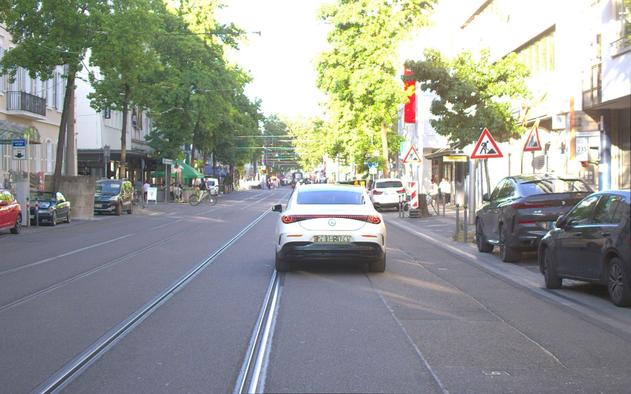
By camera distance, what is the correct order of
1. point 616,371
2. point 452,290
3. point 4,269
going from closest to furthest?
point 616,371 → point 452,290 → point 4,269

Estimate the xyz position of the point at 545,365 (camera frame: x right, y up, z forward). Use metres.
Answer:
(1.92, -1.42, 9.32)

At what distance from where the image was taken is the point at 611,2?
112ft

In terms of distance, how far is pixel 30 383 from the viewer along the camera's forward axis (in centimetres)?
839

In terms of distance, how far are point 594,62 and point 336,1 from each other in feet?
103

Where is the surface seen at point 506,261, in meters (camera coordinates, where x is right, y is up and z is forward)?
(3.72, -1.32, 21.64)

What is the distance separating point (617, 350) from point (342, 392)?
331cm

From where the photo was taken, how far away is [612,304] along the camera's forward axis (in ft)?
47.3

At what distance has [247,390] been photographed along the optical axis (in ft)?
26.9

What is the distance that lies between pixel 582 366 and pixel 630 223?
4987 millimetres

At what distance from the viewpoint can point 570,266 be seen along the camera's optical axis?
16.0m

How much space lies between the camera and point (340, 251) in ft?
57.0

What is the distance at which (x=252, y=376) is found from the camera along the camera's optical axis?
8639 mm

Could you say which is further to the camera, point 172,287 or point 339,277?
point 339,277

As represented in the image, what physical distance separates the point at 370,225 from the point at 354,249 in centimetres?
45

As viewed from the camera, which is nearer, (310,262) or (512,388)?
(512,388)

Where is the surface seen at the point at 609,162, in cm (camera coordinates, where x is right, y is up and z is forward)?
(943, 98, 3583)

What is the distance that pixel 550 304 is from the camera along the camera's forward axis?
46.8 feet

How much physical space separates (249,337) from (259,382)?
2.38 metres

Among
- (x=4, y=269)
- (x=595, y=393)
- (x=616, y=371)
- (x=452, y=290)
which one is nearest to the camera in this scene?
(x=595, y=393)

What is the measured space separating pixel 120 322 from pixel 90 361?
95.1 inches

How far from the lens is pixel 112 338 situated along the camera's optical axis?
10673 millimetres

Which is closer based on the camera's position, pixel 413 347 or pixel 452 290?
pixel 413 347
